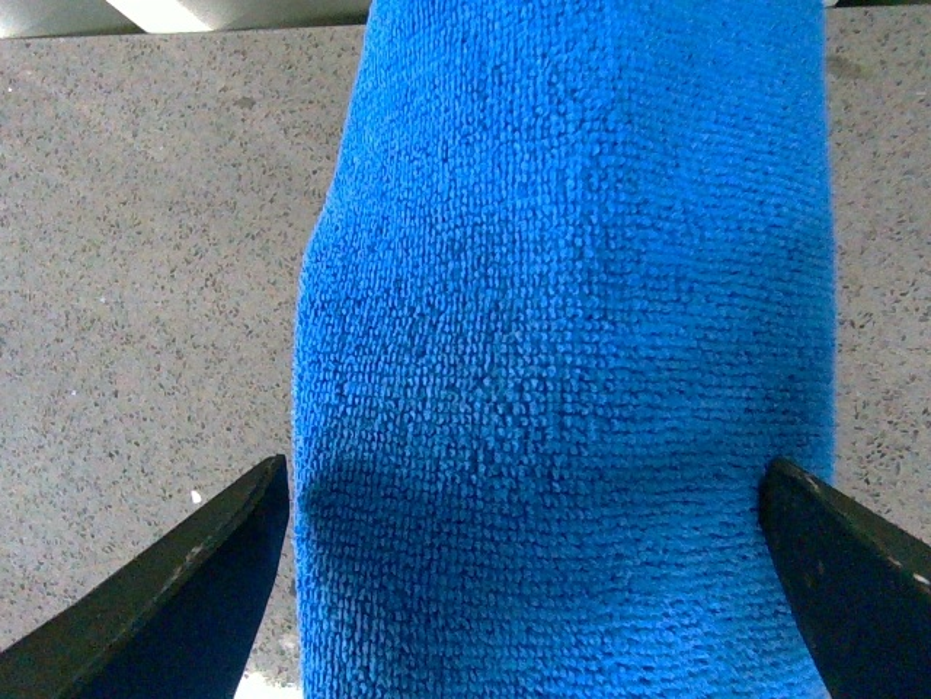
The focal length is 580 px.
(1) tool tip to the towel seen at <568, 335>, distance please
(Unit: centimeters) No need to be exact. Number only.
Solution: 3
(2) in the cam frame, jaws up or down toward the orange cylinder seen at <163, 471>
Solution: No orange cylinder in view.
